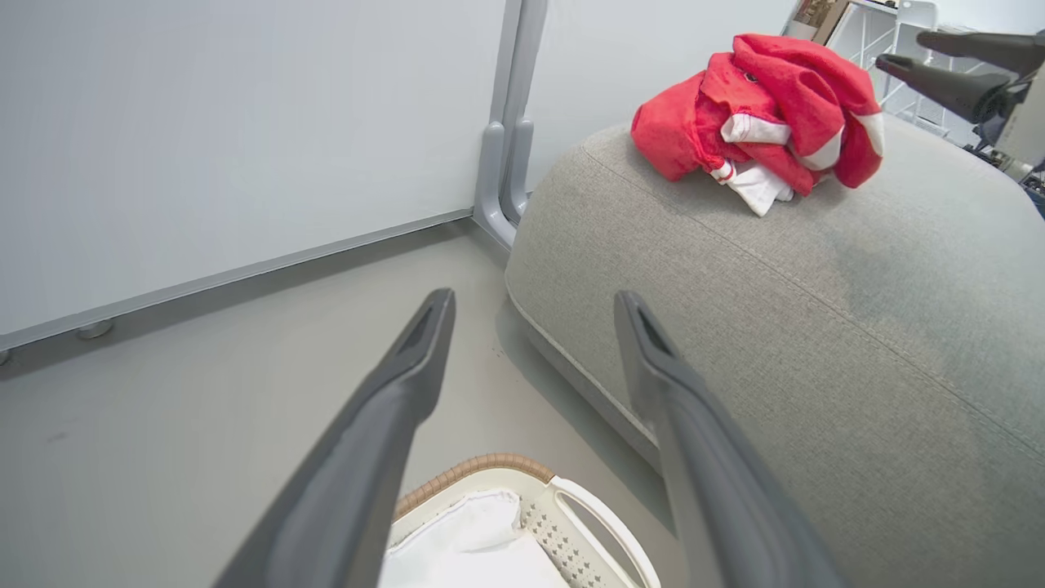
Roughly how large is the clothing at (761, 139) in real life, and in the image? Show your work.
True size ~ 15.0 cm
Endpoints: (733, 46), (779, 199)
Size in pixels = sqrt((779 - 733)**2 + (199 - 46)**2) = 160 px
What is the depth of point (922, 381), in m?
0.266
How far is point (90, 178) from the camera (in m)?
0.376
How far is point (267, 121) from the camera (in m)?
0.453
